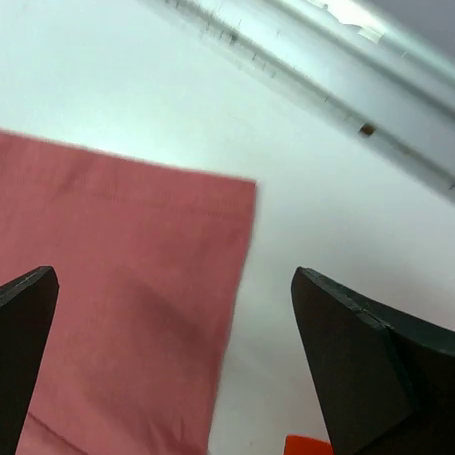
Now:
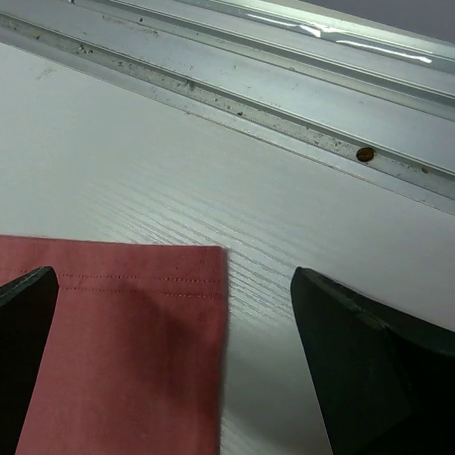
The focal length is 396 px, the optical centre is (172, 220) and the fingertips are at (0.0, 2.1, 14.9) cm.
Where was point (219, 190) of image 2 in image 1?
[252, 134]
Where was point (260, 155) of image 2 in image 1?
[287, 112]
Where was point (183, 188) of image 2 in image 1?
[221, 127]
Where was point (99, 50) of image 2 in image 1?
out of view
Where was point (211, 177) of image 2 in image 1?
[246, 123]
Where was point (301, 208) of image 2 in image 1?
[315, 161]
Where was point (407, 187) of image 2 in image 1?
[393, 162]
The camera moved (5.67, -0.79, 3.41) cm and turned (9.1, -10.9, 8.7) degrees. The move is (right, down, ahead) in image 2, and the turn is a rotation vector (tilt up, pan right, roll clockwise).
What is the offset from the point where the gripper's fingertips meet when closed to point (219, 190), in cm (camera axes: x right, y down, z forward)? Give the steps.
In image 1: (252, 134)
Lens distortion: small
Without the rotation = (252, 134) rotated by (-9.1, 10.9, -8.7) degrees = (321, 178)
Shift in x = 321 - 219 = 102 px
Pixels from centre = 321 - 172 = 149 px
Depth = (focal length · move right - pixels from centre · move ahead) / shift = (396 · 5.67 - 149 · 3.41) / 102 = (2245.32 - 508.09) / 102 = 1737.23 / 102 = 17.0 cm
Right of the camera = (x - centre x) · depth / focal length = (219 - 172) · 17.0 / 396 = 2.0 cm
Down from the camera = (y - centre y) · depth / focal length = (190 - 220) · 17.0 / 396 = -1.3 cm
From the fingertips = (right, down, depth) - fingertips = (2.0, -1.3, 17.0) - (0.0, 2.1, 14.9) = (2.0, -3.4, 2.1) cm
Between the fingers? no
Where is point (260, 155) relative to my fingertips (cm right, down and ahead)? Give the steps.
In image 1: (287, 112)
Lens distortion: small
Without the rotation = (287, 112) rotated by (-9.1, 10.9, -8.7) degrees = (354, 150)
Shift in x = 354 - 260 = 94 px
Pixels from centre = 354 - 172 = 182 px
Depth = (focal length · move right - pixels from centre · move ahead) / shift = (396 · 5.67 - 182 · 3.41) / 94 = (2245.32 - 620.62) / 94 = 1624.7 / 94 = 17.3 cm
Right of the camera = (x - centre x) · depth / focal length = (260 - 172) · 17.3 / 396 = 3.8 cm
Down from the camera = (y - centre y) · depth / focal length = (155 - 220) · 17.3 / 396 = -2.8 cm
From the fingertips = (right, down, depth) - fingertips = (3.8, -2.8, 17.3) - (0.0, 2.1, 14.9) = (3.8, -4.9, 2.4) cm
Between the fingers? no
